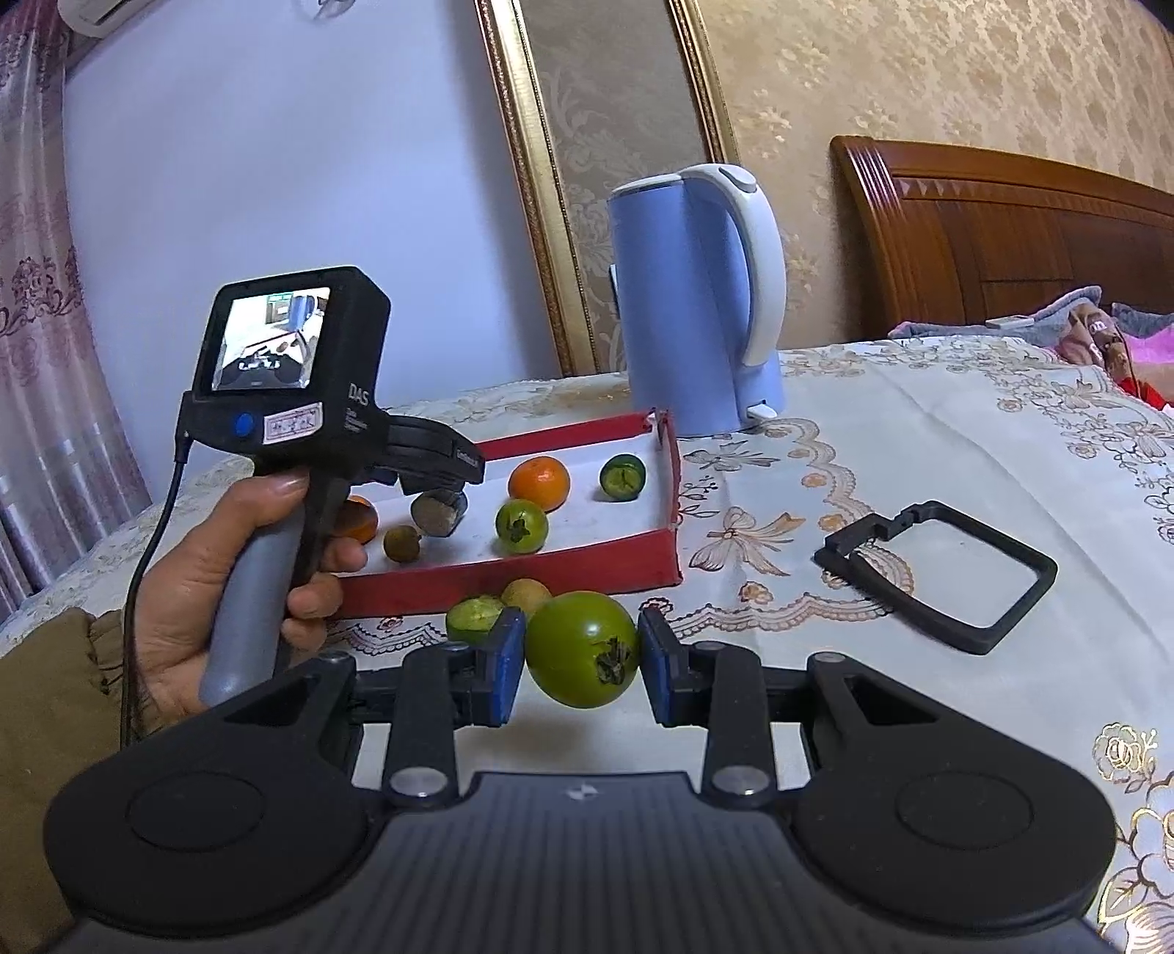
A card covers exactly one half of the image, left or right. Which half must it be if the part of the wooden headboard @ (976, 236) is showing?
Left.

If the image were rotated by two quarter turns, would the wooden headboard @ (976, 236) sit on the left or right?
Left.

